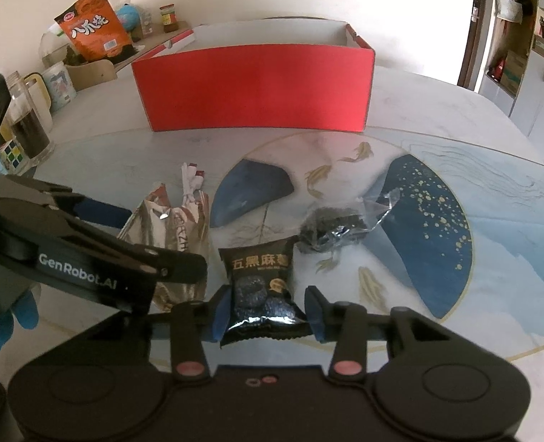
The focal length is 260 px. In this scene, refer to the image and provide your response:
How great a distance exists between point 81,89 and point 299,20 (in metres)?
0.66

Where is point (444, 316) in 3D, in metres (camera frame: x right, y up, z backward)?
(0.127, -0.068, -0.156)

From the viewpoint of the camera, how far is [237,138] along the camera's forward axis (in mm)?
302

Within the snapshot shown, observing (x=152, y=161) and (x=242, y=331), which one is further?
(x=152, y=161)

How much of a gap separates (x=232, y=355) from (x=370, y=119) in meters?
0.32

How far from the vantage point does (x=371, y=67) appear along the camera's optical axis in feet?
0.76

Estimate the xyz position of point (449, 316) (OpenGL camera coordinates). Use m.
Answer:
(0.131, -0.069, -0.156)

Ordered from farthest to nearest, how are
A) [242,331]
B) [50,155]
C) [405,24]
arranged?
[405,24], [50,155], [242,331]

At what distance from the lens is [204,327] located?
0.09m

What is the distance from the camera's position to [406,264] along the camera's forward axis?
18.6 cm

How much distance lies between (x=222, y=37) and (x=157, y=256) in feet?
1.42

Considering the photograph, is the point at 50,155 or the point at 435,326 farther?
the point at 50,155

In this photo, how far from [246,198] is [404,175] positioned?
163 millimetres

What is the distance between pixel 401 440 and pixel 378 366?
0.12 meters

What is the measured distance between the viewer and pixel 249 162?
270mm

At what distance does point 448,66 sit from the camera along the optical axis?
0.91 metres

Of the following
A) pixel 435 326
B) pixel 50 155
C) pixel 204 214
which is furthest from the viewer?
pixel 50 155

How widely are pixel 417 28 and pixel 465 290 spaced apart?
1.21 meters

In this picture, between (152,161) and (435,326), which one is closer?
(435,326)

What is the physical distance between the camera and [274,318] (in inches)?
4.84

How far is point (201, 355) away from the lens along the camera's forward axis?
2.40 inches

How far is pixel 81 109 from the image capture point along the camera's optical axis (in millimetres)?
457

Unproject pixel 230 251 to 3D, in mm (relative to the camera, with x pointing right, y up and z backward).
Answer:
(-24, -18, -154)
